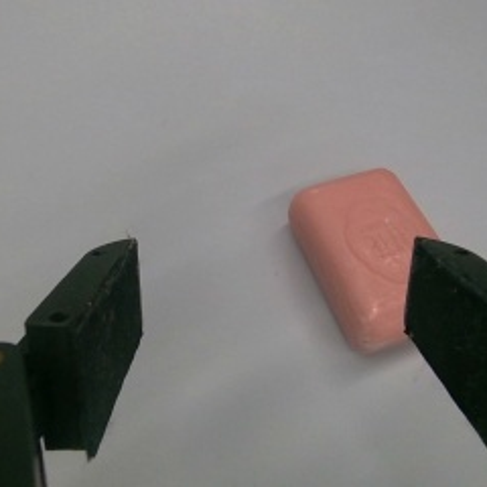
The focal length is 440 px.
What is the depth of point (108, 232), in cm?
21.7
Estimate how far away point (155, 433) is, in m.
0.173
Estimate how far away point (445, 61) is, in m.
0.287
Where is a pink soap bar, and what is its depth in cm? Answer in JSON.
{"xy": [356, 218], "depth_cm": 19.4}
